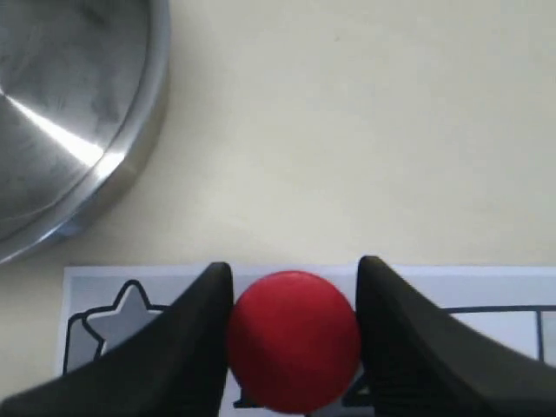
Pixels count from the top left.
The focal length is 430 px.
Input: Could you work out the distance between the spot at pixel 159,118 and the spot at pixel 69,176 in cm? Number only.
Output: 5.0
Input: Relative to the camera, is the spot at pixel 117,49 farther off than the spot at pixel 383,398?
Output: yes
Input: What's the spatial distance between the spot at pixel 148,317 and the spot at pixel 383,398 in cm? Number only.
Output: 11.5
